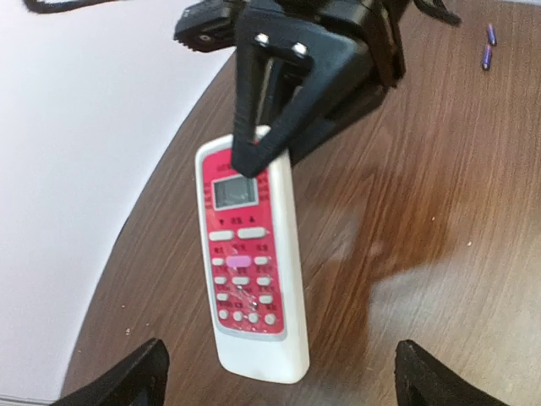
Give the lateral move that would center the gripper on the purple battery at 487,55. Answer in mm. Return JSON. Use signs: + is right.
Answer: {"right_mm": 265}
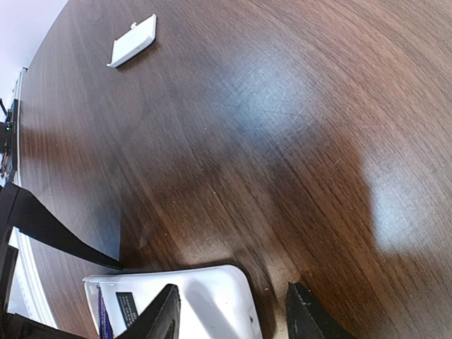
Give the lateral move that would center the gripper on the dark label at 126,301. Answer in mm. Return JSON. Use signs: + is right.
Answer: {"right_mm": -62}
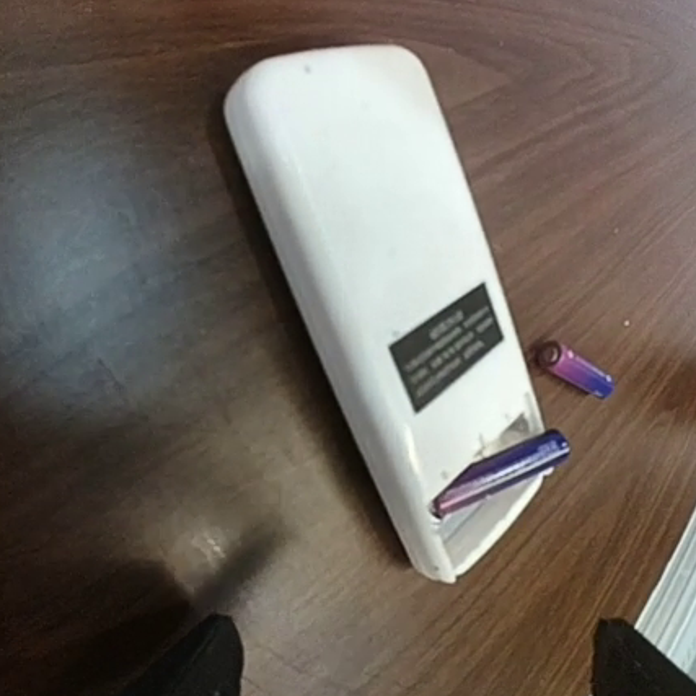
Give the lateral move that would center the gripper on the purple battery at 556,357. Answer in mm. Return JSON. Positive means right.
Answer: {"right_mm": 47}
